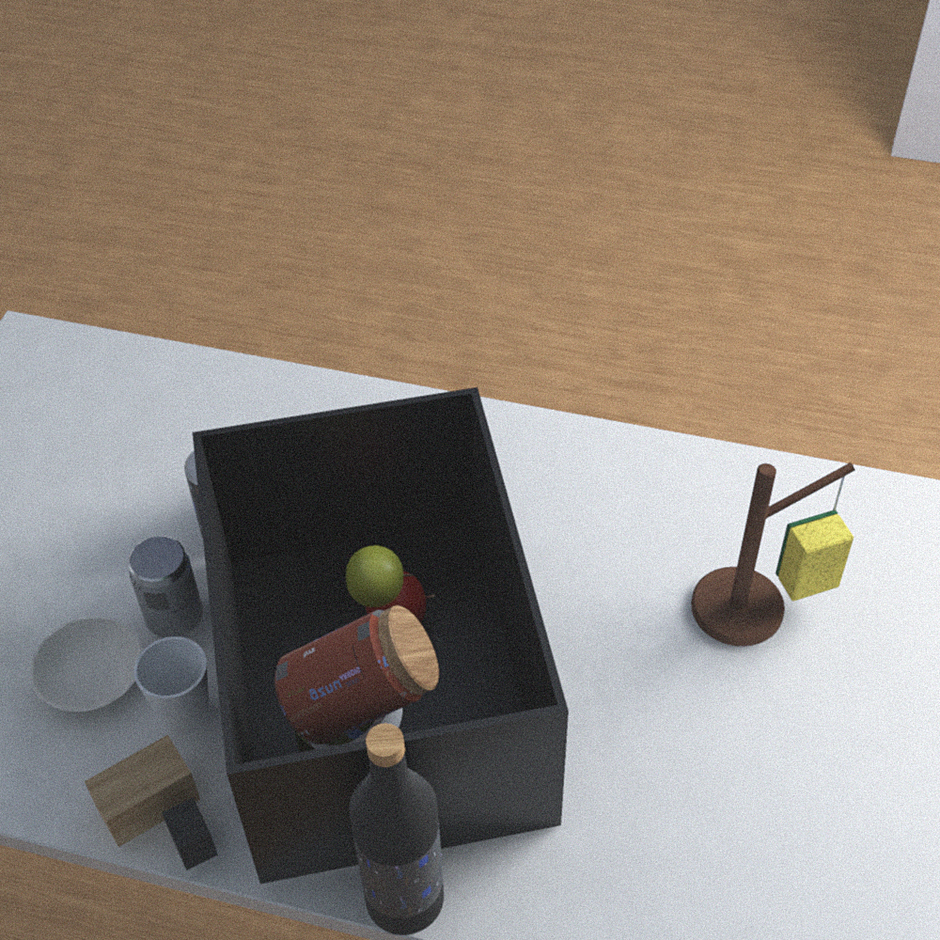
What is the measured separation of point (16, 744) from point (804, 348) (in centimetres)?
194.3

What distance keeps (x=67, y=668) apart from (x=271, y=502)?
0.282m

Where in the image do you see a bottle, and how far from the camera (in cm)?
[397, 838], 121.9 cm

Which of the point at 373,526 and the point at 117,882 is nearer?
the point at 373,526

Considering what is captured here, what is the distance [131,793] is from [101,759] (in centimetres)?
10.3

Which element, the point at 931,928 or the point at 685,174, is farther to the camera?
the point at 685,174

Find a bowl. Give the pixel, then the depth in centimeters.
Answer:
[86, 664], 156.2 centimeters

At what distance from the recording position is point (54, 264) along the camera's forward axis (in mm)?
3177

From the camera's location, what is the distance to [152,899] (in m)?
2.227

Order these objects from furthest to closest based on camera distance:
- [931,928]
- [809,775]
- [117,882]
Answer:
[117,882]
[809,775]
[931,928]

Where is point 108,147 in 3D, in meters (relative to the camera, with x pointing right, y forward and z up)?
(-0.862, 3.444, 0.770)

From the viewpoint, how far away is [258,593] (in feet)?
5.312

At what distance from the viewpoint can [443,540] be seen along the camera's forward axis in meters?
1.662

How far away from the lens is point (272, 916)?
2.205 metres

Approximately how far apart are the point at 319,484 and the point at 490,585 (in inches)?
8.80

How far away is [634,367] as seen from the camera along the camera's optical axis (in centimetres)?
294.2

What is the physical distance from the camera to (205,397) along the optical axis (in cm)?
182.0

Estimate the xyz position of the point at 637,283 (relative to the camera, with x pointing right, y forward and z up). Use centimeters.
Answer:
(36.1, 310.3, 40.1)

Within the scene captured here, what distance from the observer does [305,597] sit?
5.298ft
